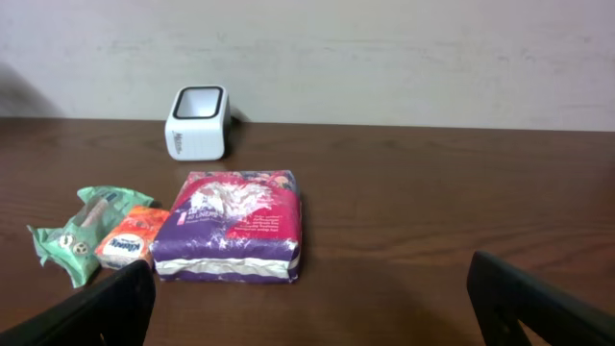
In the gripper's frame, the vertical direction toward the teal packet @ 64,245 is down.
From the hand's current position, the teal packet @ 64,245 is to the left.
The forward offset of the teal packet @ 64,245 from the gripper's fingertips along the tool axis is 159 mm.
